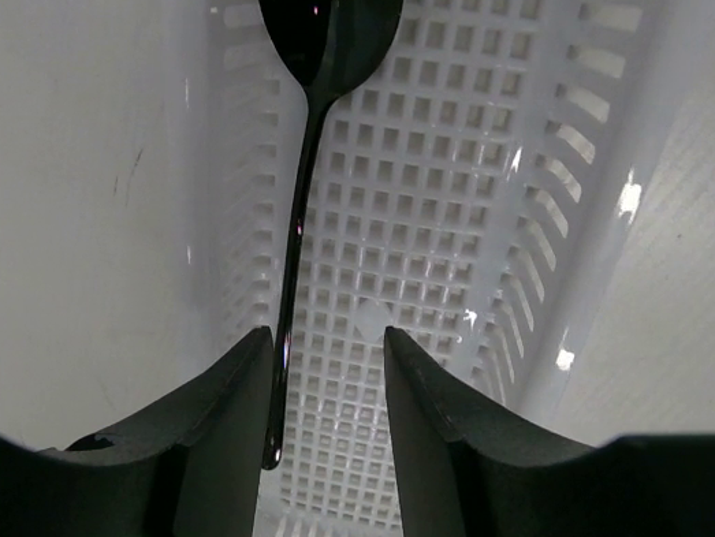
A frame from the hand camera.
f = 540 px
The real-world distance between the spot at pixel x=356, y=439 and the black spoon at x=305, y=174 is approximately 110 mm.
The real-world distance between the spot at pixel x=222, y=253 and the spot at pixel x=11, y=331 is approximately 134 mm.
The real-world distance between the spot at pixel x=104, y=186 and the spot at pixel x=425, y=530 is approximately 155 mm.
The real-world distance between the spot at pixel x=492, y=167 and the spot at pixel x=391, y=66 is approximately 41 mm.
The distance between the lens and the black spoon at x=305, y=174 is 163 mm.
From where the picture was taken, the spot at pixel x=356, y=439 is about 213 mm away.
